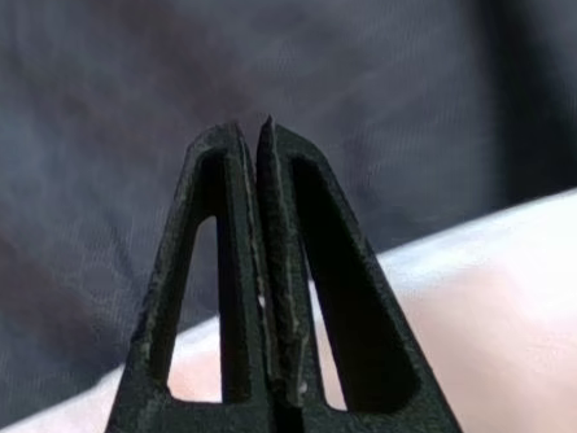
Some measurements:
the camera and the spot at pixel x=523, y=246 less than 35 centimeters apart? yes
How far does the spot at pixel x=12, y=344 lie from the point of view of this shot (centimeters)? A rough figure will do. Depth: 16 centimeters.
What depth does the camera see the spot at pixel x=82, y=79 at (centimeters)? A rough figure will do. Approximately 16 centimeters.
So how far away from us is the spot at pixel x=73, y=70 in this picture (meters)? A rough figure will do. The camera is 0.16 meters from the spot at pixel x=73, y=70.
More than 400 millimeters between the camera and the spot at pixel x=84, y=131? no
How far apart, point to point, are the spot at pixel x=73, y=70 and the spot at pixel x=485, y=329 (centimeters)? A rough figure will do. I'd say 9 centimeters.
